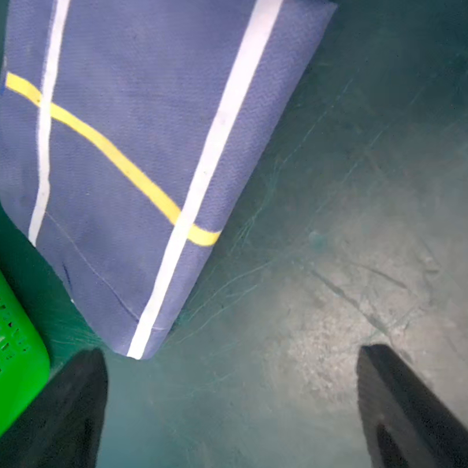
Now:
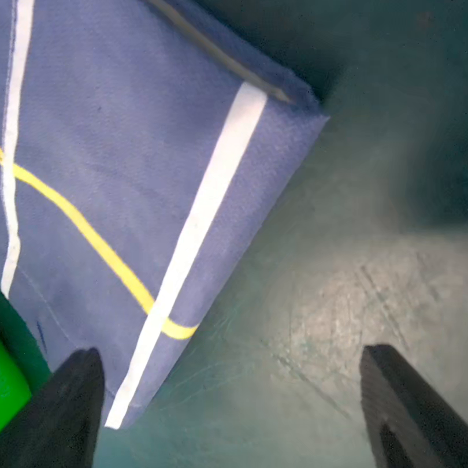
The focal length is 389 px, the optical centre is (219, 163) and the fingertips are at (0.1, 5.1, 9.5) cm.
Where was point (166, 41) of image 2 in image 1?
out of view
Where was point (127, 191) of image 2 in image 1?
[159, 109]
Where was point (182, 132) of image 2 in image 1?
[213, 34]
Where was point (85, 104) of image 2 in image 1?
[123, 34]
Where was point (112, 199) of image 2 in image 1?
[143, 121]
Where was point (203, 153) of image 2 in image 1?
[231, 50]
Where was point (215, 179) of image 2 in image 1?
[240, 73]
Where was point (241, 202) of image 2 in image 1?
[263, 92]
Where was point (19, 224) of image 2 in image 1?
[51, 167]
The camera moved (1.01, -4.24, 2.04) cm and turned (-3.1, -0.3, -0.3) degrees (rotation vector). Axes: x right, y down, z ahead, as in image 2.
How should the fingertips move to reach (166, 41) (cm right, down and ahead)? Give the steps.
In image 1: out of view, so can't triangulate
Depth ~ 12.2 cm
Right of the camera ~ -1.6 cm
Down from the camera ~ -3.6 cm
Offset = (right, down, depth) - fingertips = (-1.6, -3.6, 12.2) - (0.1, 5.1, 9.5) = (-1.7, -8.7, 2.7) cm
Between the fingers? no
